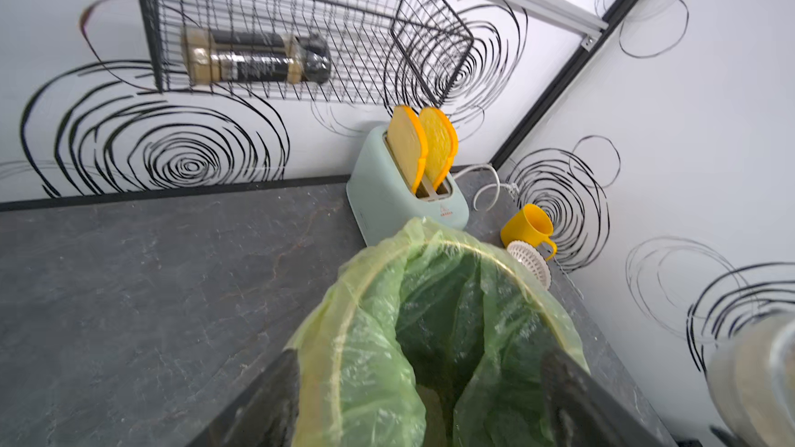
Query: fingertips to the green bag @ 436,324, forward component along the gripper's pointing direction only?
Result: About 202 millimeters.
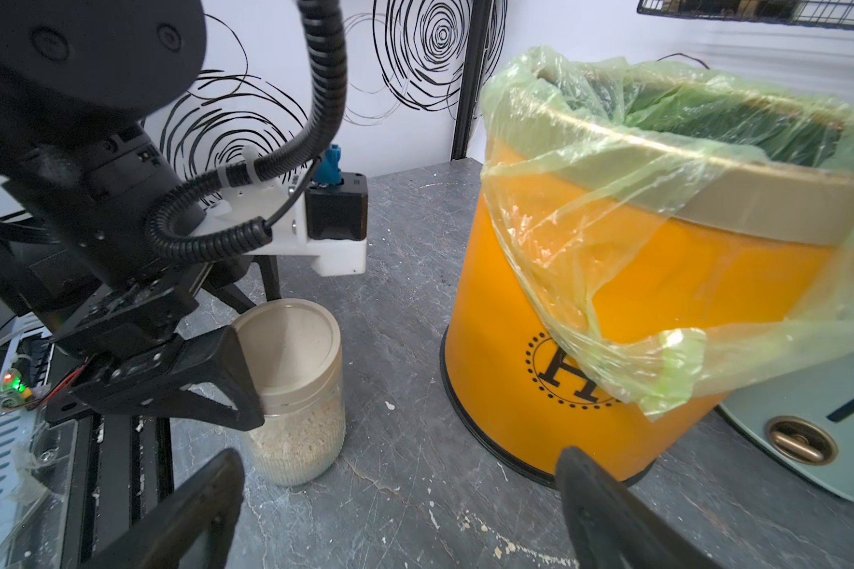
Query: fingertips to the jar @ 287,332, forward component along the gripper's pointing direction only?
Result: About 113 millimeters.
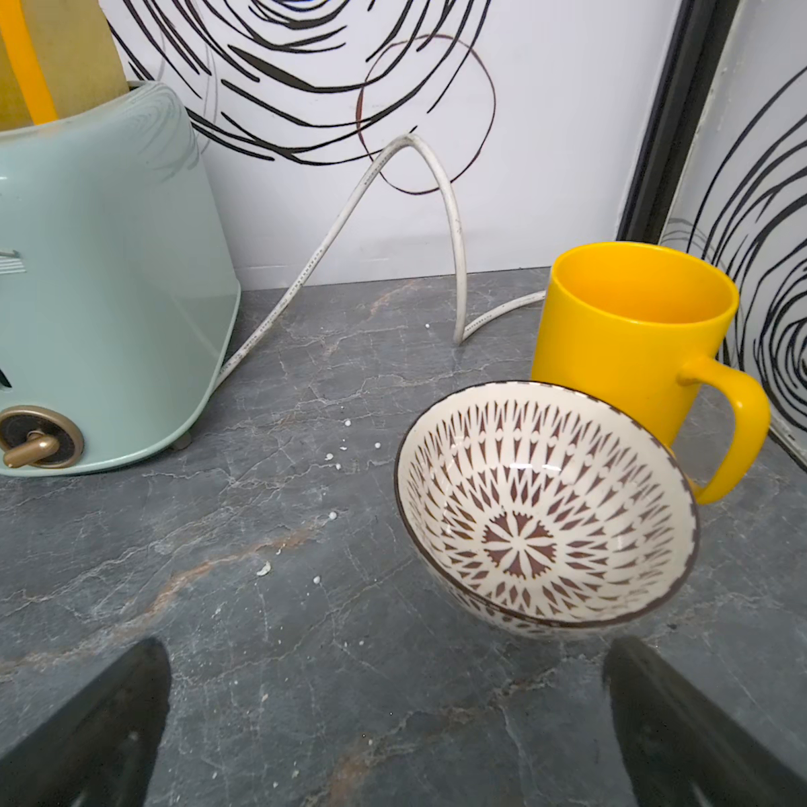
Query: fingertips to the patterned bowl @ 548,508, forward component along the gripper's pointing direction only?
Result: About 113 millimeters.
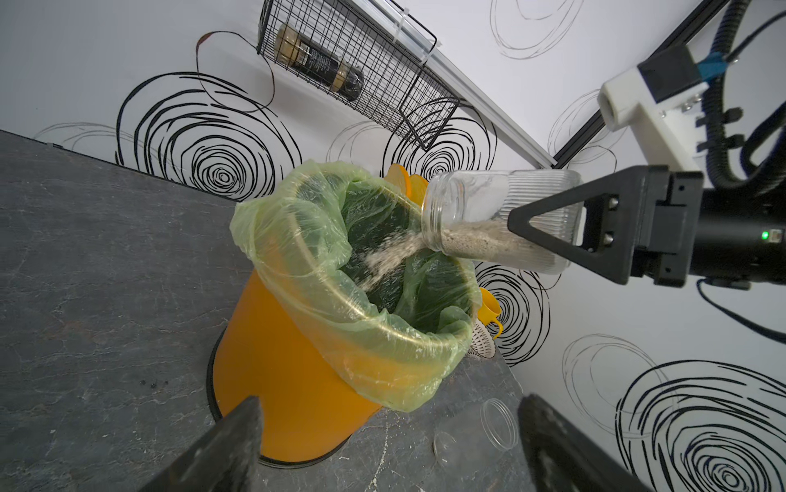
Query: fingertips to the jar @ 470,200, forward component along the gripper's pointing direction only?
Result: About 173 millimeters.
